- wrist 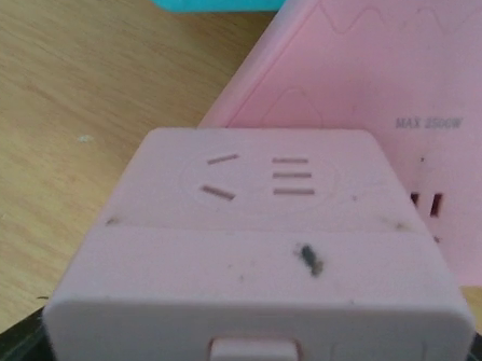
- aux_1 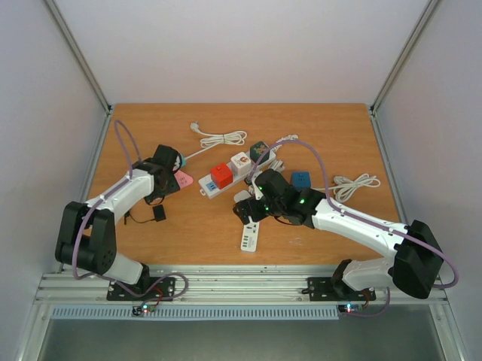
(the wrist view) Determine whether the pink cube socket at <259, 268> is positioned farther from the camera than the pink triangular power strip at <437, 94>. no
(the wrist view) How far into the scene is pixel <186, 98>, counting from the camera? 153 millimetres
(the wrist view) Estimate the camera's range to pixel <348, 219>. 73 millimetres
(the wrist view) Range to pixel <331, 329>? 60 millimetres
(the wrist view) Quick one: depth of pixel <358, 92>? 102 millimetres
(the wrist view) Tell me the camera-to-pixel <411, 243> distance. 68 millimetres
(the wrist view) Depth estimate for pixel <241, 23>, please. 150 millimetres
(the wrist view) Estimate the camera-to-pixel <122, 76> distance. 154 millimetres
